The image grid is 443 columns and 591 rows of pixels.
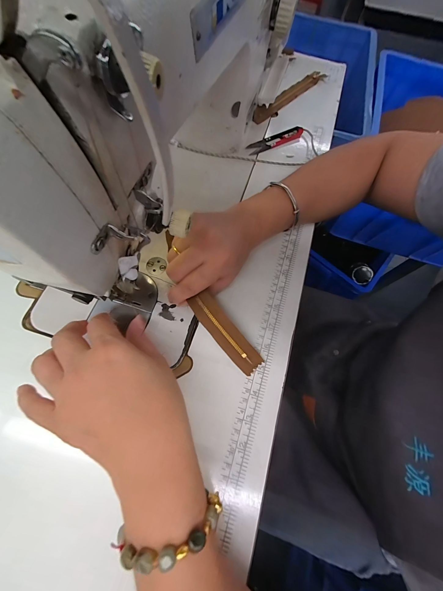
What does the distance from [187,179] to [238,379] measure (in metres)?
0.29

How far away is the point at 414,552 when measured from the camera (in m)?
0.17

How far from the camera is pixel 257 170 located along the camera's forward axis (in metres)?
0.38

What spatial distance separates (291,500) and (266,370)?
168 mm

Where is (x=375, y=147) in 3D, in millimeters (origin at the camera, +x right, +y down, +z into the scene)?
(190, -183, 293)

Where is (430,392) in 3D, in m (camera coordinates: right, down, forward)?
(0.183, 0.085, 0.208)

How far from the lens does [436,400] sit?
7.93 inches

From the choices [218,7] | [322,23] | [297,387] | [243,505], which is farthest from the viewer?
[322,23]

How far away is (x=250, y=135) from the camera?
39.1cm

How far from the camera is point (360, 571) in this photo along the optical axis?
332mm

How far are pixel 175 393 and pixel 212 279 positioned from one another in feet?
0.36

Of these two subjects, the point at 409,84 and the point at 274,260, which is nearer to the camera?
the point at 274,260

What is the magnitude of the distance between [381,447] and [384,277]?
33.52 inches

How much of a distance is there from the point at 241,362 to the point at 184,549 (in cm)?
14.9

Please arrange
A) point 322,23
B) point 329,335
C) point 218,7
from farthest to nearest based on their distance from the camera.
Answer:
point 322,23 > point 329,335 > point 218,7

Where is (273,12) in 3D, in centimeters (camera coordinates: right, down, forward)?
(6.4, -34.4, 28.8)

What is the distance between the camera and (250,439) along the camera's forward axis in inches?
9.30

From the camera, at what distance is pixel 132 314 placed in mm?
272

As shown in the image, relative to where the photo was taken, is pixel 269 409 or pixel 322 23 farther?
pixel 322 23

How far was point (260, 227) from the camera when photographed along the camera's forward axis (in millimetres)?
274

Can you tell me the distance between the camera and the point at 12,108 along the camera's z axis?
0.257ft

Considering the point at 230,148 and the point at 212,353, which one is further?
the point at 230,148

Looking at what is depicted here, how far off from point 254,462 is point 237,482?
0.076ft
